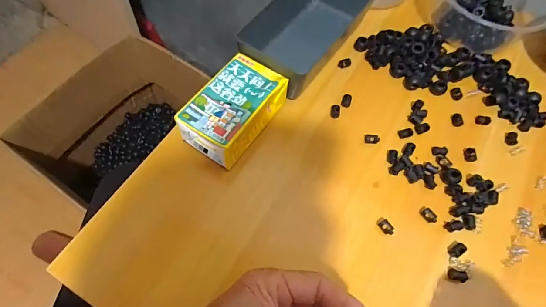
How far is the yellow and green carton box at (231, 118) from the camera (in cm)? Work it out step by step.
Opposite edges: (265, 66), (196, 150)
Real span ~ 11.2 cm
Apparent span = sqrt((265 - 196)**2 + (150 - 66)**2) = 109 px
Focal length ~ 320 px
Depth = focal length * real span / apparent span = 320 * 11.2 / 109 = 32.9 cm
